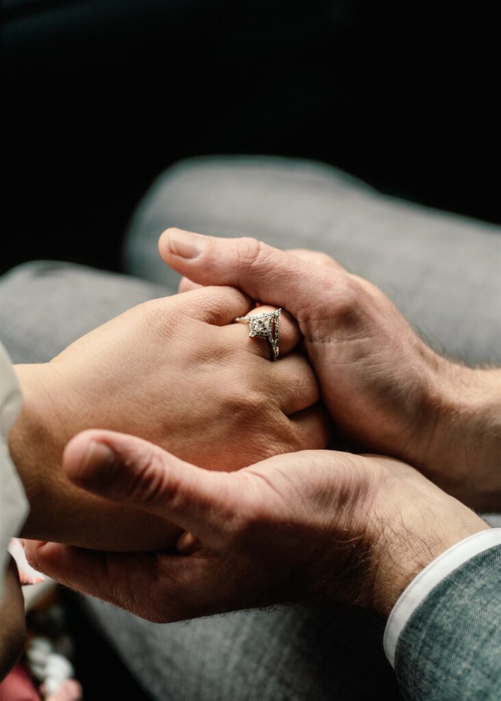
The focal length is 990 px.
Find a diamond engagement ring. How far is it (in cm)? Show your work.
Position in the image: (264, 327)
Edge pixels: (252, 315), (277, 357)
Size in pixels = sqrt((277 - 252)**2 + (357 - 315)**2) = 49 px
Physical size ~ 1.8 cm
Distance = focal length * physical size / size in pixels = 990 * 1.8 / 49 = 36.4 cm
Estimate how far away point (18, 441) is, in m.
0.31
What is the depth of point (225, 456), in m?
0.35
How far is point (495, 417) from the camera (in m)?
0.41
